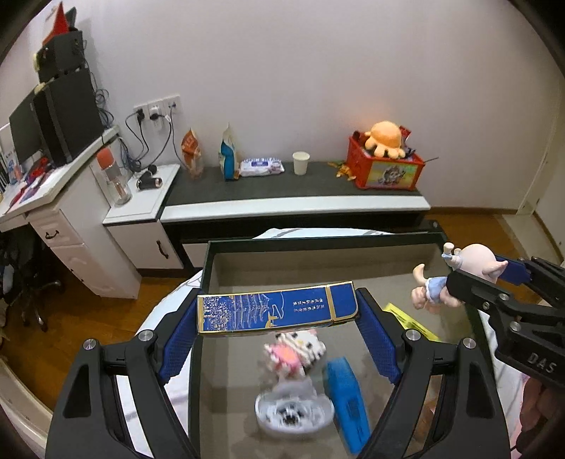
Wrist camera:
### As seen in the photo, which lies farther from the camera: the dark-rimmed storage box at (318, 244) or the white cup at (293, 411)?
The dark-rimmed storage box.

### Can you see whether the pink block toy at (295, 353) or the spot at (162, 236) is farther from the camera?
The spot at (162, 236).

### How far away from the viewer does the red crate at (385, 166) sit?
81.1 centimeters.

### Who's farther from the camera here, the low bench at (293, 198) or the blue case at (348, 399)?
The low bench.

